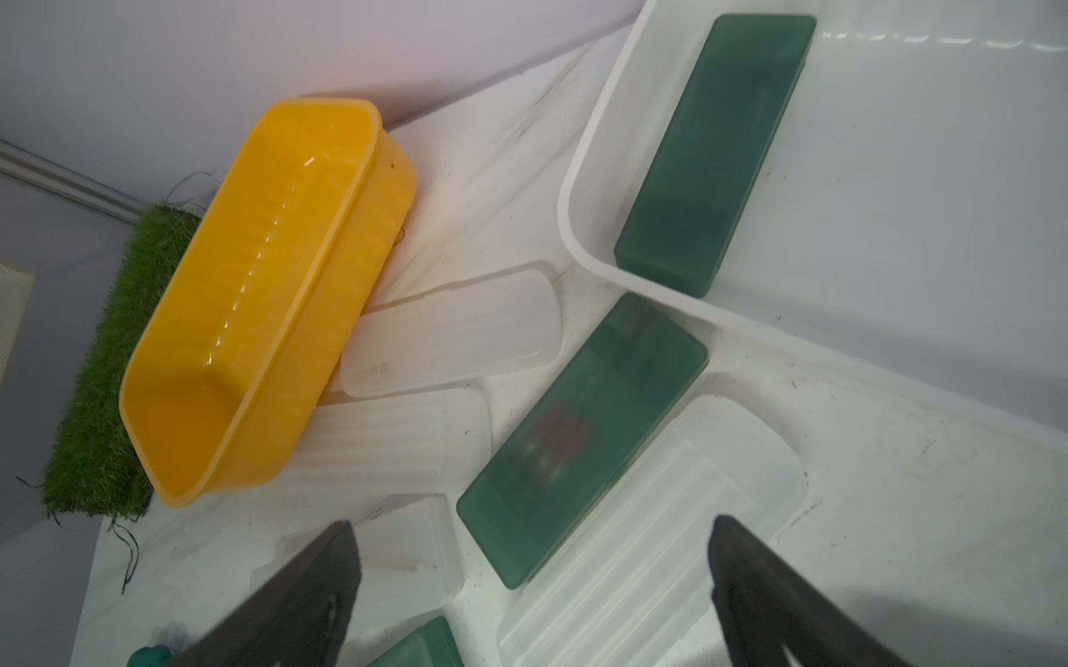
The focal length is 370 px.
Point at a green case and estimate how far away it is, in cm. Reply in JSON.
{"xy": [687, 207], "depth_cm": 25.4}
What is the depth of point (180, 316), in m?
0.42
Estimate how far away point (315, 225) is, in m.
0.45
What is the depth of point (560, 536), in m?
0.25
